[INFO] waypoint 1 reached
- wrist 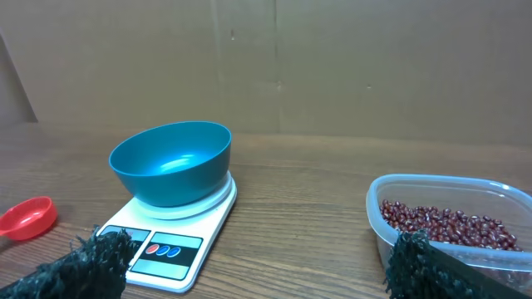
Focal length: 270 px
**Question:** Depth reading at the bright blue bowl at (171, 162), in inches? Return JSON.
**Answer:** {"estimate_in": 17.8}

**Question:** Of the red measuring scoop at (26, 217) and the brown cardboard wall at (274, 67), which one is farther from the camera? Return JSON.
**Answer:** {"estimate": "brown cardboard wall"}

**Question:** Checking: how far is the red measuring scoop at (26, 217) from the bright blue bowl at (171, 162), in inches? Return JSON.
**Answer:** {"estimate_in": 8.5}

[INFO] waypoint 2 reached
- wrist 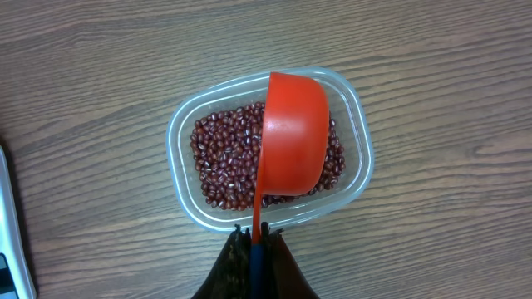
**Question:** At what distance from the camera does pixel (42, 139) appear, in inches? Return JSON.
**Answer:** {"estimate_in": 11.1}

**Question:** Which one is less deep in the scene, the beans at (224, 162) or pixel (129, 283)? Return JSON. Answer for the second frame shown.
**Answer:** {"estimate": "beans at (224, 162)"}

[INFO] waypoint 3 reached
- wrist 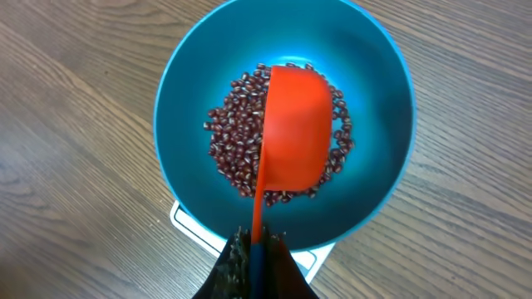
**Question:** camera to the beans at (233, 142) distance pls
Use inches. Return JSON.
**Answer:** {"estimate_in": 8.9}

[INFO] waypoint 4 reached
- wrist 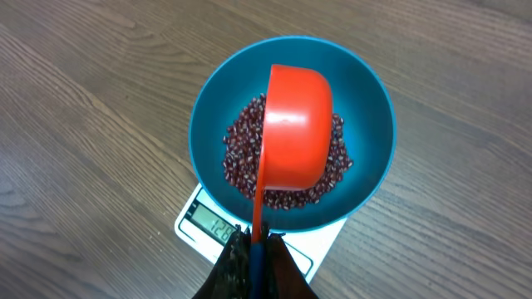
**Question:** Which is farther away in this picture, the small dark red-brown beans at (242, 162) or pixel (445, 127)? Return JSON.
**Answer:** {"estimate": "pixel (445, 127)"}

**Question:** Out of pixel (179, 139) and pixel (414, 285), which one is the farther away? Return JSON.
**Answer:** {"estimate": "pixel (179, 139)"}

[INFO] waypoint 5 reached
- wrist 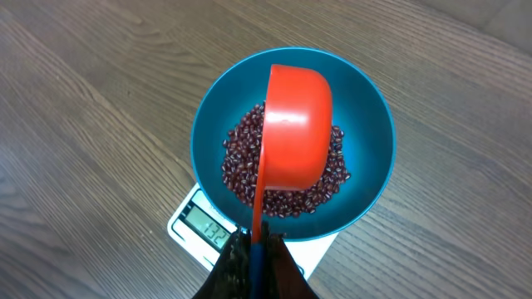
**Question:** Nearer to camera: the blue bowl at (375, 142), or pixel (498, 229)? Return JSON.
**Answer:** {"estimate": "blue bowl at (375, 142)"}

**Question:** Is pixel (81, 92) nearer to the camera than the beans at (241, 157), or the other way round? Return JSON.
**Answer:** {"estimate": "beans at (241, 157)"}

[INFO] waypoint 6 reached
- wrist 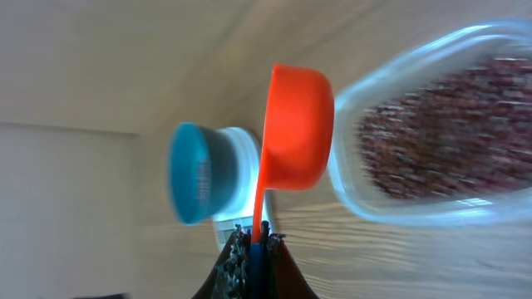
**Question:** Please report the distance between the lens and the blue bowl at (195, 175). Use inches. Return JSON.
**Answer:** {"estimate_in": 20.4}

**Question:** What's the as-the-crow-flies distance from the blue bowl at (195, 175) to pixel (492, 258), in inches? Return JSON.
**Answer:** {"estimate_in": 17.3}

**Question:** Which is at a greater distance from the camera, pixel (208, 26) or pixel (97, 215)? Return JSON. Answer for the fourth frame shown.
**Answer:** {"estimate": "pixel (208, 26)"}

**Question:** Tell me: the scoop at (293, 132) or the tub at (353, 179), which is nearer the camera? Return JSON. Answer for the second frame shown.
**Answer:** {"estimate": "scoop"}

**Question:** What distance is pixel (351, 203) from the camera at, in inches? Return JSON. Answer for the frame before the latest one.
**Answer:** {"estimate_in": 9.1}

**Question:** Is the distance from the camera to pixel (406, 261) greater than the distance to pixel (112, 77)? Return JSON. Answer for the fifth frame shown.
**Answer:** {"estimate": false}

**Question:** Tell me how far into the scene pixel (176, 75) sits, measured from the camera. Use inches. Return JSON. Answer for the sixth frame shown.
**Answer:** {"estimate_in": 27.8}

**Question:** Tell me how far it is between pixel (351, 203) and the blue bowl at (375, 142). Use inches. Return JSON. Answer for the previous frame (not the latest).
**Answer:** {"estimate_in": 2.3}

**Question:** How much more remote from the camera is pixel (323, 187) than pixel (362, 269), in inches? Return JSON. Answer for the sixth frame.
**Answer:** {"estimate_in": 1.9}

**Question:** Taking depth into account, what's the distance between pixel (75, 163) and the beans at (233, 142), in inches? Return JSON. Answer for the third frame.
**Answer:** {"estimate_in": 9.4}

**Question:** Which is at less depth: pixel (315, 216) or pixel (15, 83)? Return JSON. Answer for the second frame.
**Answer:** {"estimate": "pixel (315, 216)"}

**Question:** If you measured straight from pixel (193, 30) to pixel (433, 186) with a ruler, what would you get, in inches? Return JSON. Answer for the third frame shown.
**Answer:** {"estimate_in": 9.2}

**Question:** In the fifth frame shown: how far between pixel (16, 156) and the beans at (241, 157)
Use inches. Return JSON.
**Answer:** {"estimate_in": 12.8}

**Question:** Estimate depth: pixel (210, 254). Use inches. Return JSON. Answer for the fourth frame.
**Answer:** {"estimate_in": 11.2}

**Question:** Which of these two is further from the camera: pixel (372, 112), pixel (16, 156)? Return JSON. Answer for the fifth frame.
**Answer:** {"estimate": "pixel (16, 156)"}

